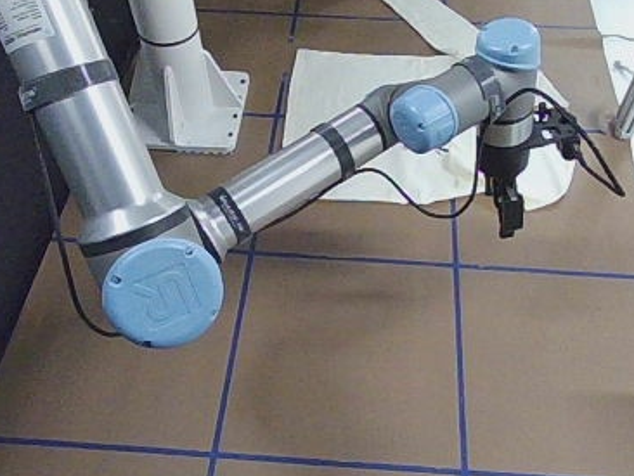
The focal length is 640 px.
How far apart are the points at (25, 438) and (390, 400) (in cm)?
59.7
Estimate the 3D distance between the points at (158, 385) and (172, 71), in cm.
65.3
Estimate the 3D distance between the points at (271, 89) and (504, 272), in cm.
71.9
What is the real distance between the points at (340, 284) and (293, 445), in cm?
32.5
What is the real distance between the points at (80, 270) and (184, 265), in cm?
69.1
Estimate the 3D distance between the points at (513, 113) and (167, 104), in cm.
84.7
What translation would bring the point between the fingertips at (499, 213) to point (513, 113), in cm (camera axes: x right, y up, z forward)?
-3.5, 10.6, -20.5
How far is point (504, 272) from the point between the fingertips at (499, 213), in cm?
24.9
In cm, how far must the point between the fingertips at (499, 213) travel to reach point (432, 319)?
25.2
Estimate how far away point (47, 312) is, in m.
1.169
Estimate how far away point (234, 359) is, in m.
1.119
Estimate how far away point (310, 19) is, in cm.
169.7
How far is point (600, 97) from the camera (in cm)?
151.7
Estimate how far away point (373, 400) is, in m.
1.072
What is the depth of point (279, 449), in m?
1.025
